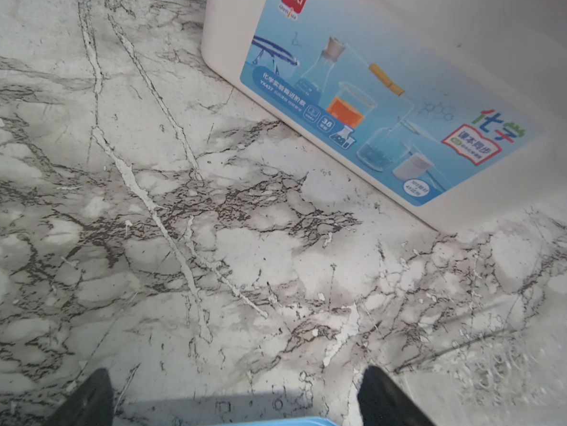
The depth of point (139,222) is 19.4 centimeters.
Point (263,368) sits 19.3 centimeters from the camera.
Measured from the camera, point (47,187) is 17.7 centimeters away.
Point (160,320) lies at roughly 17.7 centimeters from the camera.
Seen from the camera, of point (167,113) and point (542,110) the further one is point (167,113).
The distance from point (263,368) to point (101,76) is 22.7 centimeters.
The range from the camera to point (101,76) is 22.7 centimeters.
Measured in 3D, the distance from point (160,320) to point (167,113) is 14.7 centimeters.
